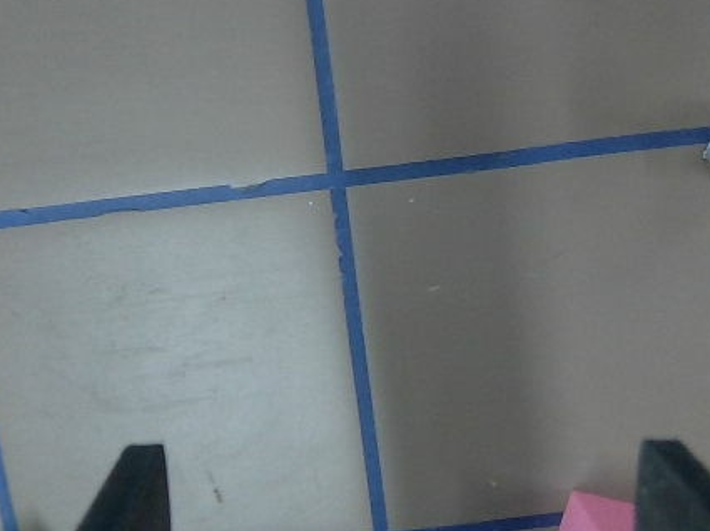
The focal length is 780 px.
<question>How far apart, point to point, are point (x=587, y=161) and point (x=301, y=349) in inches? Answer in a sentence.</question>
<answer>I'd say 8.2 in.</answer>
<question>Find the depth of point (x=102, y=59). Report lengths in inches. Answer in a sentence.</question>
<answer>It's about 17.7 in away.</answer>
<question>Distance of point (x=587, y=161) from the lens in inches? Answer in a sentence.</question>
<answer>Point (x=587, y=161) sits about 18.4 in away.</answer>
